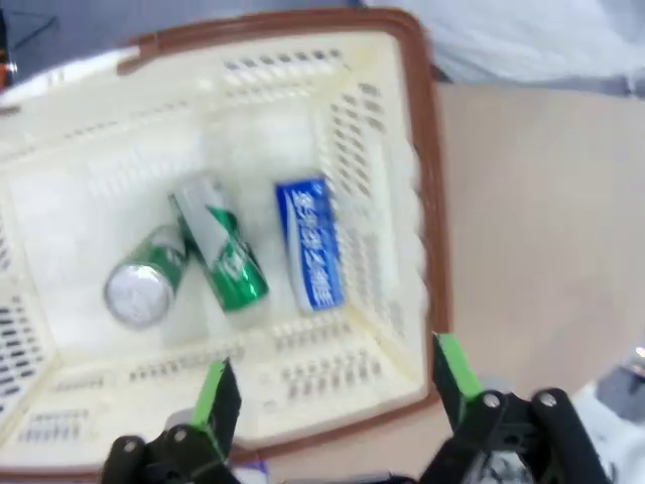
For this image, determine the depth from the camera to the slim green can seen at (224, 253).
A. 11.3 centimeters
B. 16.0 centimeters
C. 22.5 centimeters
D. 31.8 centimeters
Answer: D.
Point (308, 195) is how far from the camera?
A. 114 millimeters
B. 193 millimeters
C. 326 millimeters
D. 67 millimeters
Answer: C.
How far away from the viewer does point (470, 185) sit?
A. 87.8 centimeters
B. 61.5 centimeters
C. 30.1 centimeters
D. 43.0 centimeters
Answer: D.
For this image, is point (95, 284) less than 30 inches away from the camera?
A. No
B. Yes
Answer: B.
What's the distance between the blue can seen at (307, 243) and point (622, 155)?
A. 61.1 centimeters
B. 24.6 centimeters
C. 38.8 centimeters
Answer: A.
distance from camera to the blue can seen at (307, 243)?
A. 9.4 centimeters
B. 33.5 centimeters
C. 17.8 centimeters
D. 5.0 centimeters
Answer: B.
